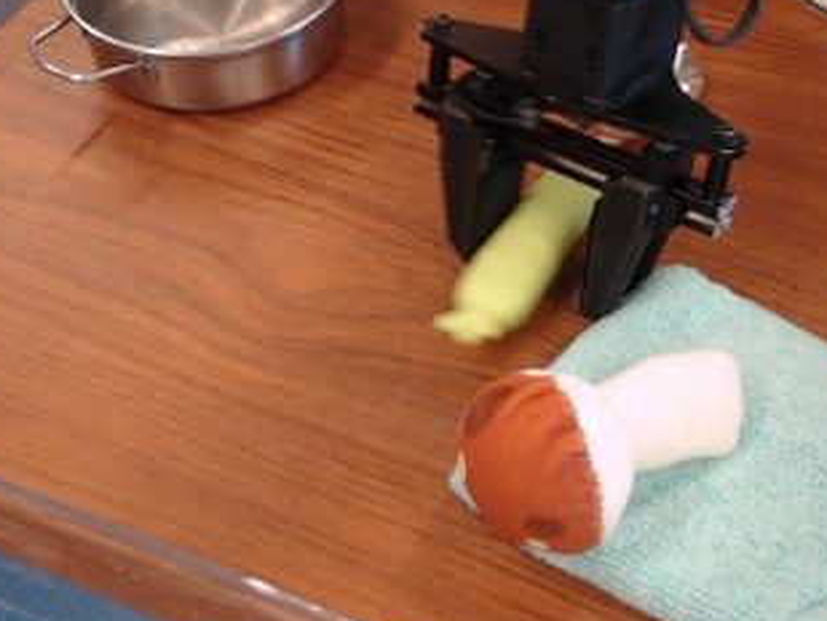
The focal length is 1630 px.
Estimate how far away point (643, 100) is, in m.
0.45
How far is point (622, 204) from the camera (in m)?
0.45
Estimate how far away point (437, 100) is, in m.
0.48
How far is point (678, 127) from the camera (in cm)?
43.9
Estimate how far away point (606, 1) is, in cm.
42.1
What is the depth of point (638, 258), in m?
0.45
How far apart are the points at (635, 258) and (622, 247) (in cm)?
0.5
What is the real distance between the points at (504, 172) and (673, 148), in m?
0.06
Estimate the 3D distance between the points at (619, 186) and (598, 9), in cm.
5.0
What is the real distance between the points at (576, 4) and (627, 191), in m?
0.05
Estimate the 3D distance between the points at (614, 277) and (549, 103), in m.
0.05
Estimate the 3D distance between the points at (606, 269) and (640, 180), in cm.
3.1
